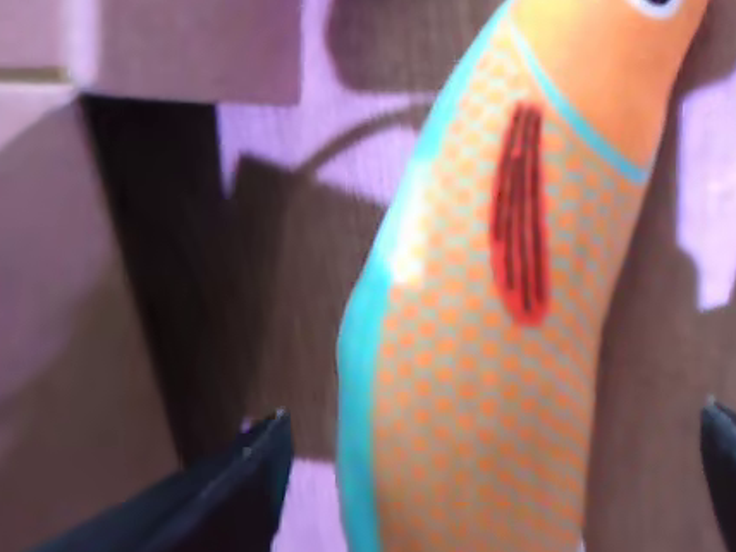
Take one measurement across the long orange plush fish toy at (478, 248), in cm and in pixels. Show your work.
Real span ≈ 4.6 cm
Edge pixels: (379, 228), (616, 277)
Apparent span = √((616 - 379)² + (277 - 228)²) = 242 px
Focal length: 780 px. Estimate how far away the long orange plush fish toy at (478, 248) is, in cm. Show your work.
Depth = focal length · real span / apparent span = 780 · 4.6 / 242 = 14.8 cm
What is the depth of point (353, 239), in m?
0.201
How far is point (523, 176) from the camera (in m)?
0.136
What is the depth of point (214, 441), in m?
0.227
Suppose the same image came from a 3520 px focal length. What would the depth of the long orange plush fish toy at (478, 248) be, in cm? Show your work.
Depth = focal length · real span / apparent span = 3520 · 4.6 / 242 = 66.9 cm
